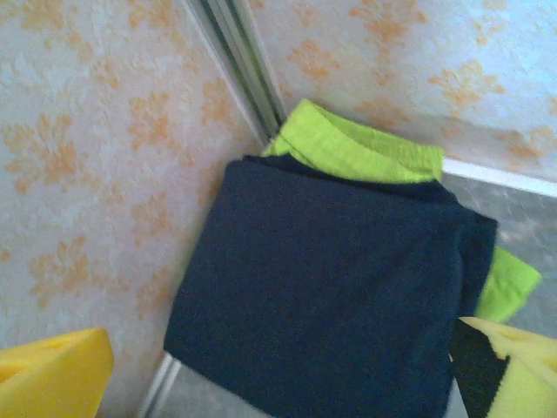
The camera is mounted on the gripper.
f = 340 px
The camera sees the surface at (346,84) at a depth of 35 centimeters.
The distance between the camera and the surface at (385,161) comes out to 32 centimeters.
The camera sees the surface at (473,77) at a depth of 28 centimeters.
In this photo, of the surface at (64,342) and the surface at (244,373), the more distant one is the surface at (244,373).
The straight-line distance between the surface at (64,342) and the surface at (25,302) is 21 centimeters.
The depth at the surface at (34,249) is 24 centimeters.
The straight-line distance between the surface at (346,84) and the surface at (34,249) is 31 centimeters.
